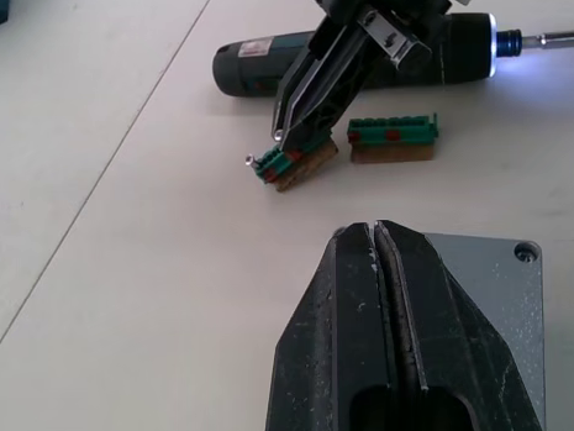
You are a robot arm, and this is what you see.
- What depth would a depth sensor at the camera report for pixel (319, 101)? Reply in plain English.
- Looks like 0.224 m.
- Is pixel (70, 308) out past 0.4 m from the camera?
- No.
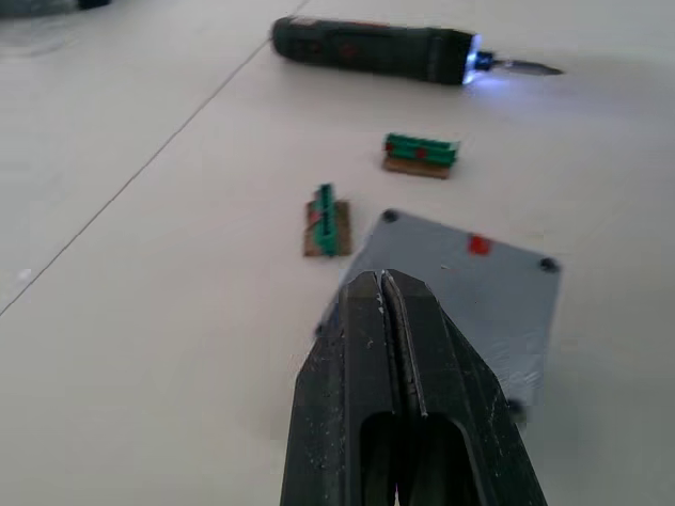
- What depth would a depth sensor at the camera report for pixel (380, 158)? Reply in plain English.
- Looks like 0.267 m.
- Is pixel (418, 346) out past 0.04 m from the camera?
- Yes.
